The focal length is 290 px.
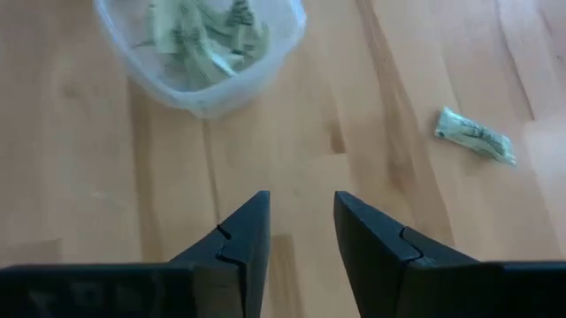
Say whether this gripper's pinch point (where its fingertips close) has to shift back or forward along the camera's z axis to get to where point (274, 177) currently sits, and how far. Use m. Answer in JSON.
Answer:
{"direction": "forward", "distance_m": 0.071}

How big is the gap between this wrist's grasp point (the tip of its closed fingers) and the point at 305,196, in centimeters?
7.1

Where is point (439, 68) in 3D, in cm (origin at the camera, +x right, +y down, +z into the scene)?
(11.5, -6.5, 20.7)

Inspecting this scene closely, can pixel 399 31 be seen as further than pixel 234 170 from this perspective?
Yes

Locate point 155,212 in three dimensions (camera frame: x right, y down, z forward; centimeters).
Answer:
(-7.4, 3.2, 16.9)

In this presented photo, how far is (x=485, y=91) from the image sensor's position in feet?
0.68

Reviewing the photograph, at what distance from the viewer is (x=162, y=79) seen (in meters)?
0.13

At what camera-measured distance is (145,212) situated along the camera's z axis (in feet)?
0.55

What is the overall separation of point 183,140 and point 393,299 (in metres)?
0.15

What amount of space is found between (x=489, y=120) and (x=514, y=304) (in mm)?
209

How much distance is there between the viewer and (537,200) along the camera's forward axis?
19.5 centimetres

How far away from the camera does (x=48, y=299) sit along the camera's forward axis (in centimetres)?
3.4

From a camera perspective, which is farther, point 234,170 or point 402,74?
point 402,74

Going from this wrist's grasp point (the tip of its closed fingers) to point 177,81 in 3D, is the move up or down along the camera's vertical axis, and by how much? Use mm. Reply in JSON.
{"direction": "up", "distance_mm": 55}

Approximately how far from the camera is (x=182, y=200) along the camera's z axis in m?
0.17

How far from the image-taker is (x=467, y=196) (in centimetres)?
19.1

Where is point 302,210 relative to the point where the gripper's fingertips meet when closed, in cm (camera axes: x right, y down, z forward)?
(0.3, 1.3, 6.9)

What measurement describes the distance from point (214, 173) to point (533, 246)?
214 mm

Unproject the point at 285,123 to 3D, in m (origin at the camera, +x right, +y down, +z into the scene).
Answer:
(0.003, -0.023, 0.187)

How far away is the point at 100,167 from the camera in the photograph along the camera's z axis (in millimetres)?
171

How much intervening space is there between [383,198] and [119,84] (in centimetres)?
18.3

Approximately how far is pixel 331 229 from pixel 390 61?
0.409 ft

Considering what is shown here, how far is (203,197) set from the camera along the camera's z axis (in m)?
0.17

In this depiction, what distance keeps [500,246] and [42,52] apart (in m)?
0.32
